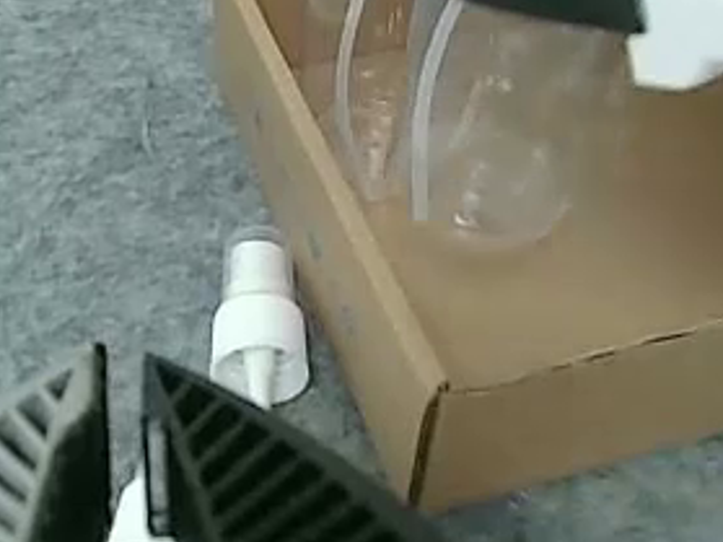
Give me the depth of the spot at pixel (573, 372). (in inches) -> 10.4 in
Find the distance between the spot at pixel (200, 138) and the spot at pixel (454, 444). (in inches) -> 6.4 in
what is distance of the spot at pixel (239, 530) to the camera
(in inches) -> 4.1 in
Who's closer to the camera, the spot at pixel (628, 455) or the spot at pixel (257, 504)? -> the spot at pixel (257, 504)
